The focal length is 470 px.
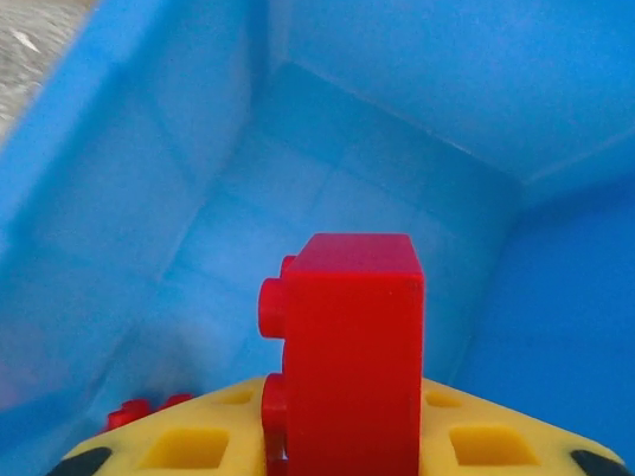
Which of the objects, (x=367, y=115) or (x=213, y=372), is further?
(x=367, y=115)

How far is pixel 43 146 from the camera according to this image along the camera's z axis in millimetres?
83

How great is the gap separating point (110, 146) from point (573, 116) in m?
0.145

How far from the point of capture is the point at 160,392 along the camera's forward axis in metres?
0.180

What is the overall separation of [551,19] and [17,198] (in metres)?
0.136

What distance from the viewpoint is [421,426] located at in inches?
2.59

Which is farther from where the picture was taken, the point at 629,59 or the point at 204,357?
the point at 204,357

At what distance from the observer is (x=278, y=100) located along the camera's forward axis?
0.203 m

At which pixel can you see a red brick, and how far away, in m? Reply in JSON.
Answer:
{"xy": [351, 347], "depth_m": 0.064}

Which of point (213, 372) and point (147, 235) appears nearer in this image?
point (147, 235)

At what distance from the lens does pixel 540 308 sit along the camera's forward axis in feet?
0.517

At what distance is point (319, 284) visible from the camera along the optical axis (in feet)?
0.205

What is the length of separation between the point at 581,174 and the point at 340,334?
0.488 feet

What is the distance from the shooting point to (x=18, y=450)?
4.92 inches

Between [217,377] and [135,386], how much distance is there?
0.031 m

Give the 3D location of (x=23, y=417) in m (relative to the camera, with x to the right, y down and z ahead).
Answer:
(-0.075, 0.046, 0.120)

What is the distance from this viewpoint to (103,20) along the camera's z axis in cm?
8.8

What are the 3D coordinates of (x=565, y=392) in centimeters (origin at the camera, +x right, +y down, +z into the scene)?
(6.9, 4.3, 12.7)
